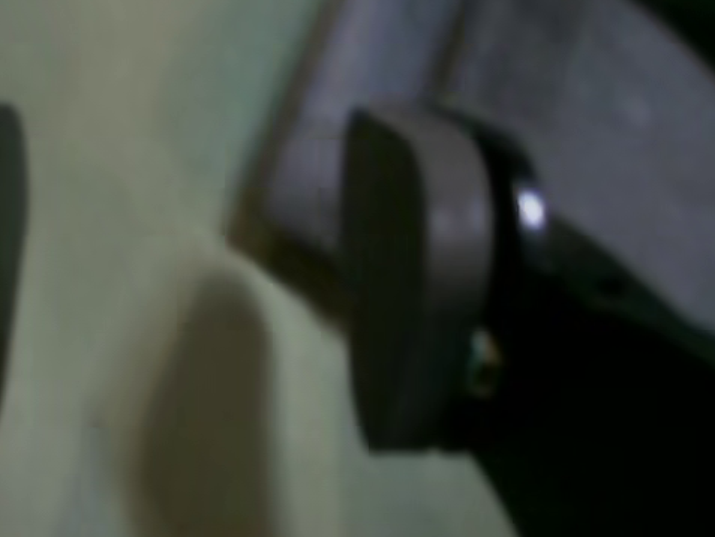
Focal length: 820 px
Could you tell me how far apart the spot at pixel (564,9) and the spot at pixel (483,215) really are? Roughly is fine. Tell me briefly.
Somewhere around 10 centimeters.

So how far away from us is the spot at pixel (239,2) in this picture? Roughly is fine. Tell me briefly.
It's 16 centimeters away.

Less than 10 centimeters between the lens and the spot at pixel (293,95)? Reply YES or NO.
NO.

